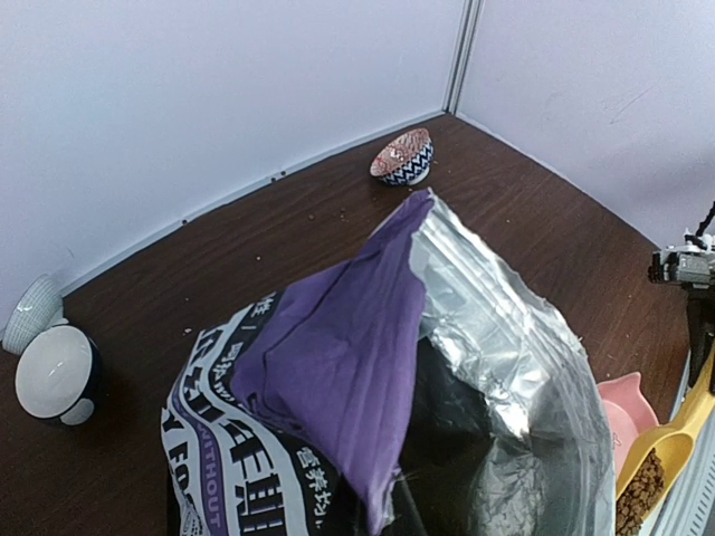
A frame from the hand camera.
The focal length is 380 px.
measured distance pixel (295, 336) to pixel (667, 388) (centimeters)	55.7
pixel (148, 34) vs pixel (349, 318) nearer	pixel (349, 318)
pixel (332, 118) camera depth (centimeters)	65.9
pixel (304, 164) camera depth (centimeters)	65.9
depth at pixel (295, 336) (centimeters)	11.5
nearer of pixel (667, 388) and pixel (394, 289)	pixel (394, 289)
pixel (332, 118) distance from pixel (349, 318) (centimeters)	63.5
